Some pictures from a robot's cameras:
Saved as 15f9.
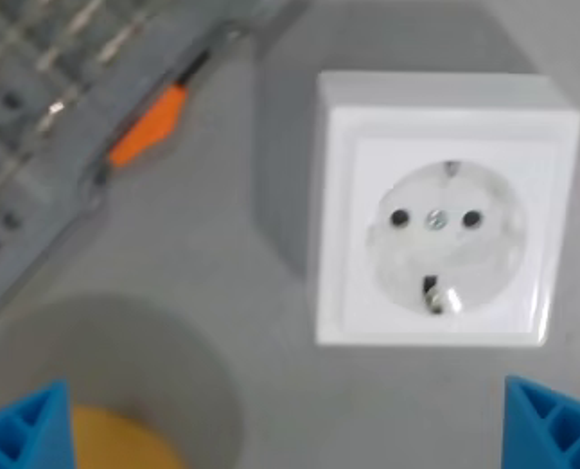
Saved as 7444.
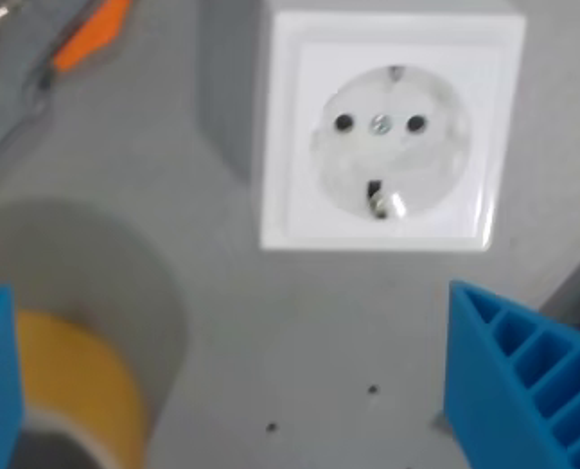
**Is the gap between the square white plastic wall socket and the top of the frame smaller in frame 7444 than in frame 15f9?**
yes

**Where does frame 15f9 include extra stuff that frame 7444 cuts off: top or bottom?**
top

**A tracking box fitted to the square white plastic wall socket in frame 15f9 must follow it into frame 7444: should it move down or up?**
up

